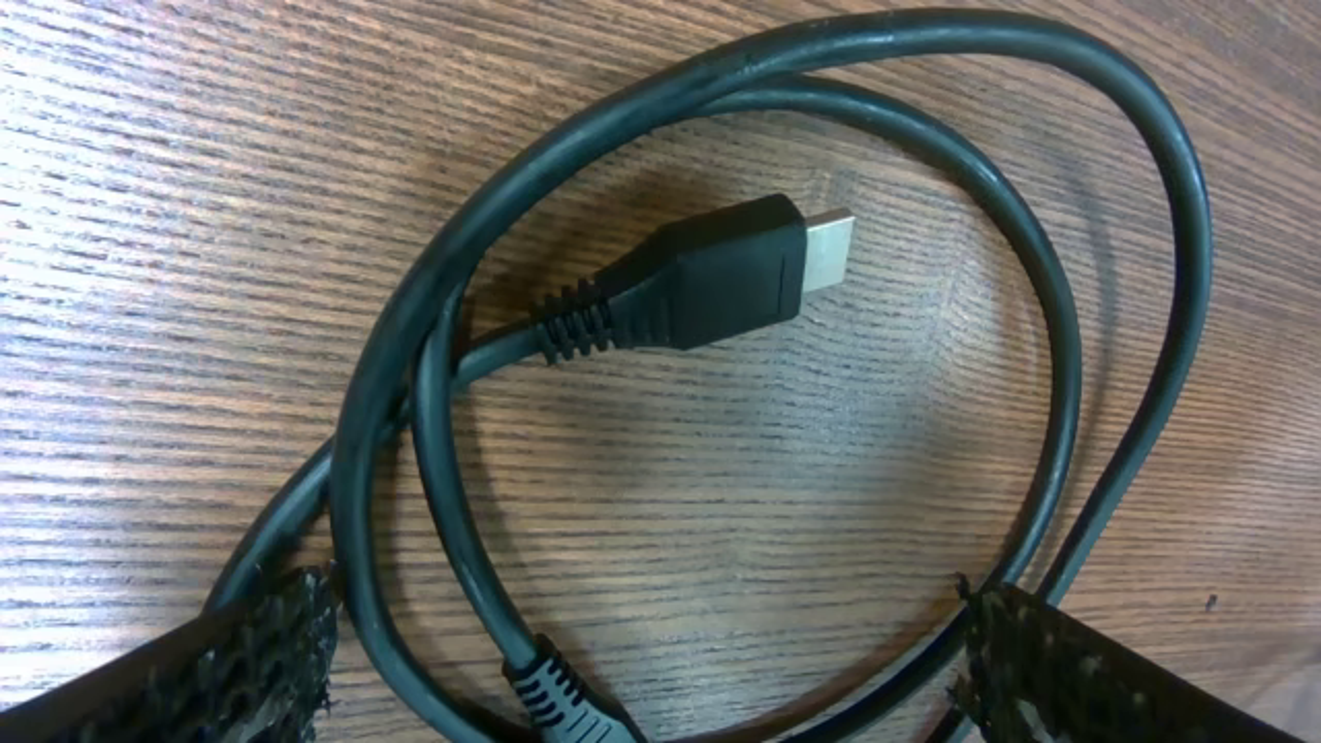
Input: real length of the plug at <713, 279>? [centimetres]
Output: Around 5.0 cm
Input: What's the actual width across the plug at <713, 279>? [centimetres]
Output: Around 1.8 cm
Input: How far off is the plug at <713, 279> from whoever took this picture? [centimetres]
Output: Around 9.6 cm
